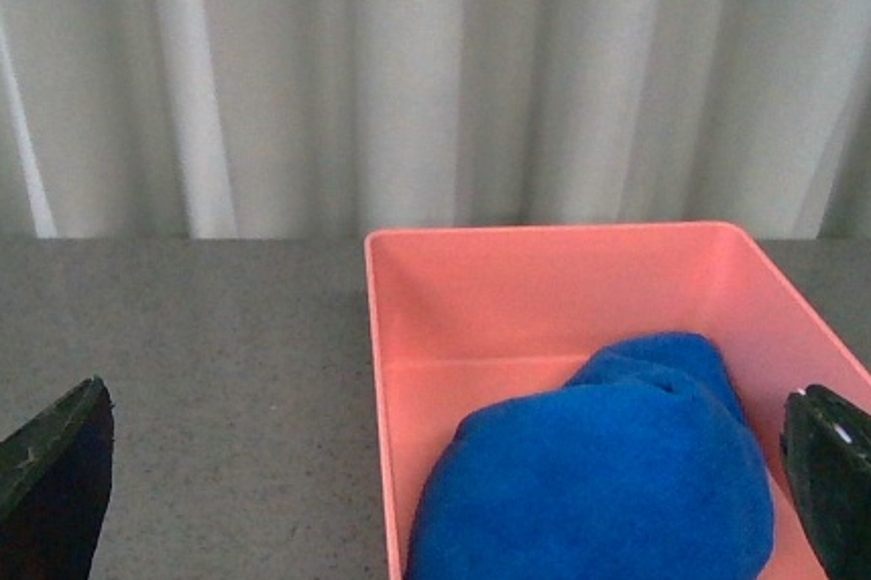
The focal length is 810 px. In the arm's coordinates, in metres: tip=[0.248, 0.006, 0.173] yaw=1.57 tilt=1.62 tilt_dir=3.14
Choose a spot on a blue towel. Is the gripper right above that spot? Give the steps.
Blue towel: pixel (591, 522)
Where the gripper would land: below the picture
Offset right in the picture ≈ 0.082 m
Offset up in the picture ≈ 0.174 m
Picture right, in the arm's axes = (cos(yaw), sin(yaw)) = (cos(1.57), sin(1.57)) = (0.001, 1.000)
Picture up, in the arm's axes = (-sin(yaw), cos(yaw)) = (-1.000, 0.001)
Move = offset right × picture right + offset up × picture up = 0.082 × (0.001, 1.000) + 0.174 × (-1.000, 0.001) = (-0.174, 0.082) m
Target = tip + move = (0.248, 0.006) + (-0.174, 0.082) = (0.074, 0.088) m
Distance to move = √((-0.174)² + 0.082²) = 0.192 m
Lined up (within 0.02 m)? 0.192 ≥ 0.02, so no
